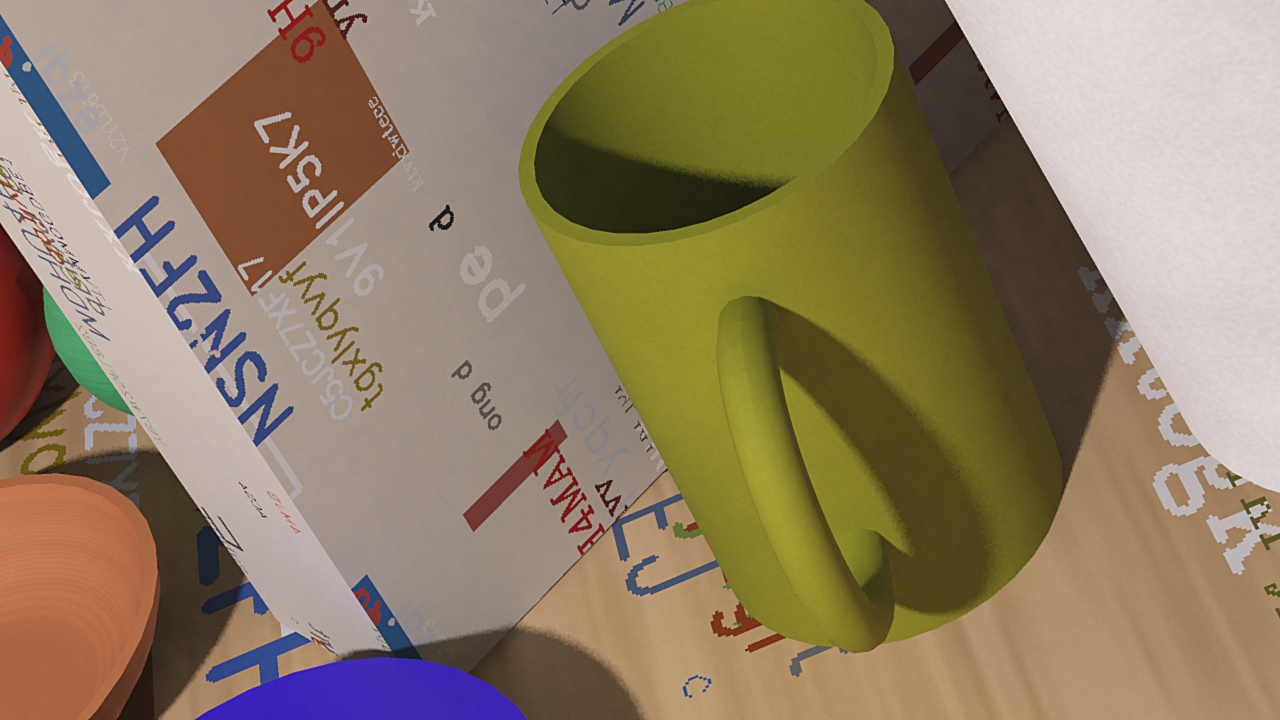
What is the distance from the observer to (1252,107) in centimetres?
27.1

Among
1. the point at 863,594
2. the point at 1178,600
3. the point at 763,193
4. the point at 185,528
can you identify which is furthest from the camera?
the point at 185,528

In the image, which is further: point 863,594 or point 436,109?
point 436,109

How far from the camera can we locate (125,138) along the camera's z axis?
460mm

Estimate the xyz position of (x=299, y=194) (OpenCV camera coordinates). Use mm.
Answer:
(-60, -29, 487)

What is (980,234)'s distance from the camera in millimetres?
585

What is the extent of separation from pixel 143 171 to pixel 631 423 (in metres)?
0.132

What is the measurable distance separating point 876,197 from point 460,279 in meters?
0.095

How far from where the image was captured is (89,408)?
664mm

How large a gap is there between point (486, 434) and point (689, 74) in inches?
3.21

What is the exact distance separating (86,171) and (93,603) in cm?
16.8

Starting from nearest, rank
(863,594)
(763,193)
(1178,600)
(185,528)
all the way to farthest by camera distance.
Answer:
(863,594) → (1178,600) → (763,193) → (185,528)

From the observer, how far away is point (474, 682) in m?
0.508

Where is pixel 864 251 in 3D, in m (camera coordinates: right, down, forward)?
(0.037, -0.018, 0.458)

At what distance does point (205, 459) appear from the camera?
1.728 feet

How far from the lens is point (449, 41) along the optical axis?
1.640 ft

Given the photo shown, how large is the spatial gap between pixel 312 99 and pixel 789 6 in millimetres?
86

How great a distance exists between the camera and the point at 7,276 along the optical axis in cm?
63.5

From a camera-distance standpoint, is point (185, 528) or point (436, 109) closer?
point (436, 109)

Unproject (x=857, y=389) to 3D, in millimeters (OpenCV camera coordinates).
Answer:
(37, 5, 471)

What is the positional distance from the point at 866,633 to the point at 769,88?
0.107 metres

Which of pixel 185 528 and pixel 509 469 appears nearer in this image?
pixel 509 469

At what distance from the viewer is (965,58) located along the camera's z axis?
1.952ft
